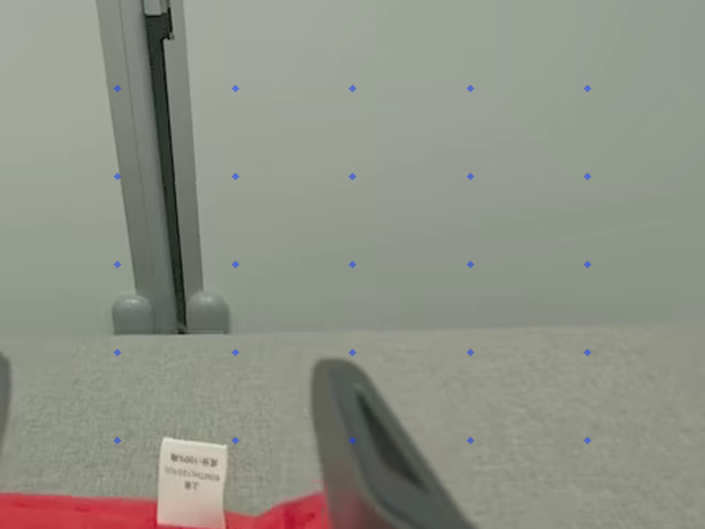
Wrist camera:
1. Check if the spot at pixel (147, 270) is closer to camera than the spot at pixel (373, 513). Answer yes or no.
no
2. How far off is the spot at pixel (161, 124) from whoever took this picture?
64.0 centimeters
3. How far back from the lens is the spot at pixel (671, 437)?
34.1 centimeters
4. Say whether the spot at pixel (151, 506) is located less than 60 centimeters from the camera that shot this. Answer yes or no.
yes
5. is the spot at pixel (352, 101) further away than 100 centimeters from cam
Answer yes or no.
no
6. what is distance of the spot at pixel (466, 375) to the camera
37.9 centimeters
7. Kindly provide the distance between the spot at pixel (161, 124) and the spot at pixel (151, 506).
43.7 centimeters
